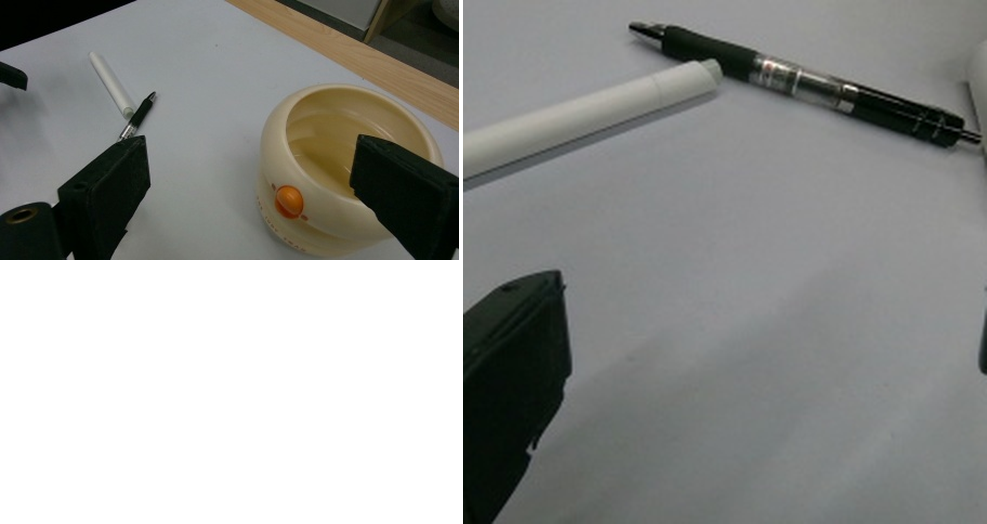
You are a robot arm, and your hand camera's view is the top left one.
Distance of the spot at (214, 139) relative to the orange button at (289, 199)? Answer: About 14.4 cm, straight-line.
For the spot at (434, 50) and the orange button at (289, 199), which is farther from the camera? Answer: The spot at (434, 50) is deeper.
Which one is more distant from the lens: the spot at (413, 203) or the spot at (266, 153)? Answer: The spot at (266, 153) is further.
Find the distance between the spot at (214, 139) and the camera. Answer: The camera is 25.6 cm from the spot at (214, 139).
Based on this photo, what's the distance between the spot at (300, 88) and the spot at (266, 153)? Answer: Around 18.1 cm.
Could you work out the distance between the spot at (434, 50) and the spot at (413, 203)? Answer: approx 157.5 cm
